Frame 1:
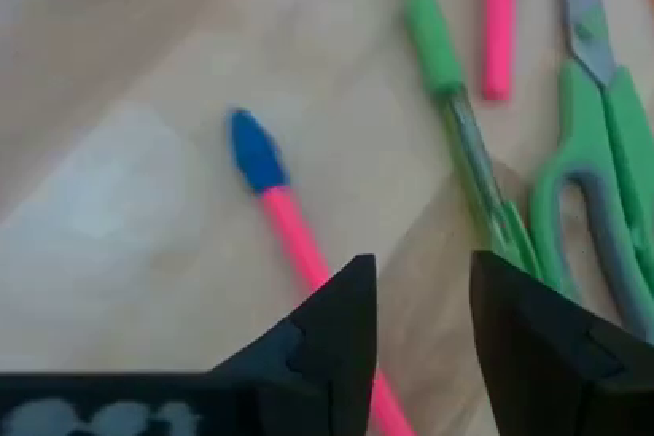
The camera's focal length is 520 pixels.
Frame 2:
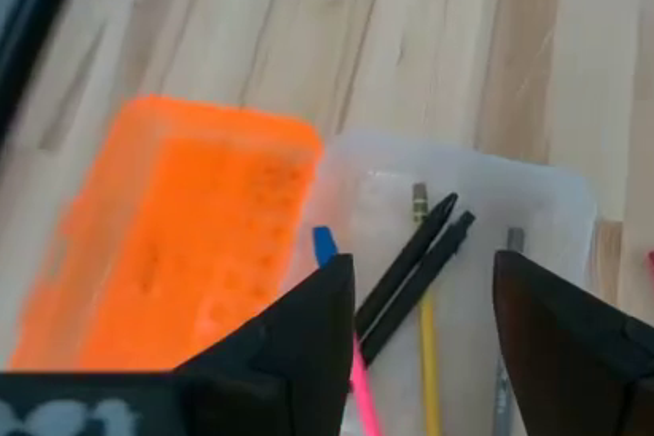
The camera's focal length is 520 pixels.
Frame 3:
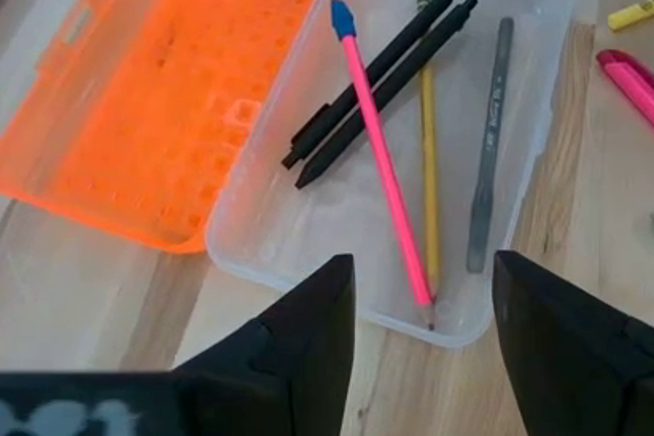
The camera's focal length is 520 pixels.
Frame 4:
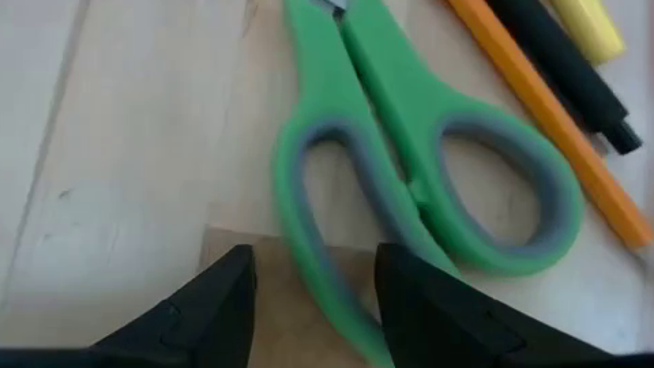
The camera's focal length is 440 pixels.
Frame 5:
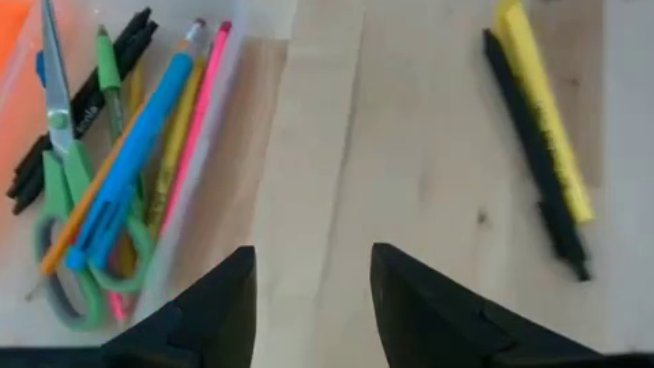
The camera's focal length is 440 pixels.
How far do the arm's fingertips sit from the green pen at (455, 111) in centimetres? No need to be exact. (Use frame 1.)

7 centimetres

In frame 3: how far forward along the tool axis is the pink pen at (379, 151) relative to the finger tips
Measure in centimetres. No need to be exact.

15 centimetres

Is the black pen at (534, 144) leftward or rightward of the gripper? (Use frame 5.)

right

